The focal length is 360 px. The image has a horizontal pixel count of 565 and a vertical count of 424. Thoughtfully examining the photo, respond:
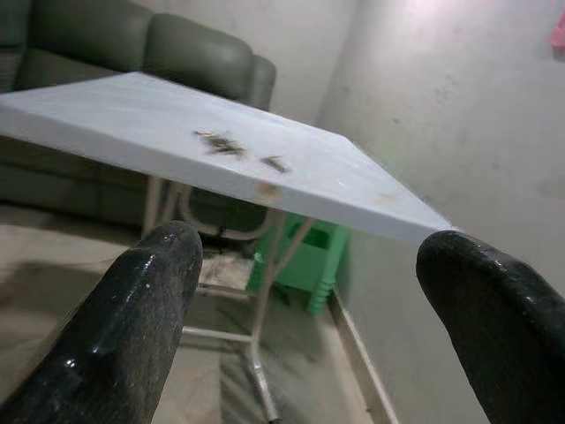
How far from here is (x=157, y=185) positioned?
0.811m

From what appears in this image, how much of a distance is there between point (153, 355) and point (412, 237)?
0.592 metres

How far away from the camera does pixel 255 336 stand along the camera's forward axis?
1.020 meters

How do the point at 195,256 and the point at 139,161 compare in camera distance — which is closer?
the point at 195,256

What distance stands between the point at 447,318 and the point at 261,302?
3.209 ft

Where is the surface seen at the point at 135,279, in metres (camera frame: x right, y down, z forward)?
(-0.029, 0.014, 0.067)

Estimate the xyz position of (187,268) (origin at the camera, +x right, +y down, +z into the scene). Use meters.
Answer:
(-0.025, 0.015, 0.090)

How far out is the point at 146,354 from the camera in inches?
2.63

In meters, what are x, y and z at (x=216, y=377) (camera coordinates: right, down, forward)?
(-0.202, 0.487, 1.021)

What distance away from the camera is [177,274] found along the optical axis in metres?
0.083

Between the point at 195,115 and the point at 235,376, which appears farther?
the point at 235,376

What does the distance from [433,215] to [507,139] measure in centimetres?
41.0

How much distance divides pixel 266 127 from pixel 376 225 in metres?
0.456

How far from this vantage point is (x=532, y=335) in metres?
0.062

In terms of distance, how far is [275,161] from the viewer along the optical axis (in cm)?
65.8

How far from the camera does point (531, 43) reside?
0.896 m

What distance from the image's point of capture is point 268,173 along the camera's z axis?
574mm

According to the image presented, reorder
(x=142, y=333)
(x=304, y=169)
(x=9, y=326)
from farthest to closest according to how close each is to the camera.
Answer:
1. (x=9, y=326)
2. (x=304, y=169)
3. (x=142, y=333)

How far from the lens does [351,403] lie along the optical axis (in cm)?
109.8

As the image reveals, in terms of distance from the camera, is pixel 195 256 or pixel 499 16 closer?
pixel 195 256

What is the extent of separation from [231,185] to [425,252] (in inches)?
17.69

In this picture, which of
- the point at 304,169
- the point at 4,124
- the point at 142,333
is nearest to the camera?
the point at 142,333

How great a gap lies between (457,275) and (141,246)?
73 millimetres
